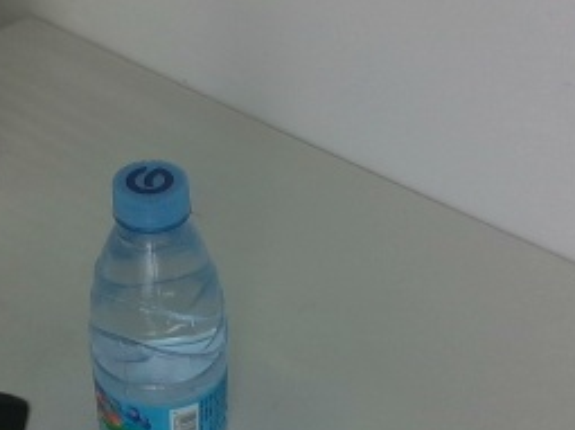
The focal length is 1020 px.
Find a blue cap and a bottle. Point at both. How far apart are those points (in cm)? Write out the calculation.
Blue cap: at (152, 181), depth ≈ 42.2 cm
Bottle: at (156, 296), depth ≈ 43.2 cm
Difference across the image ≈ 4.7 cm
Depth difference = 43.2 - 42.2 = 1.0 cm
Distance = sqrt(difference across the image^2 + depth difference^2) = sqrt(4.7^2 + 1.0^2) = 4.8 cm
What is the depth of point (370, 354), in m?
0.579
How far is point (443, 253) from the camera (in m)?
0.645
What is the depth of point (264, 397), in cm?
55.6
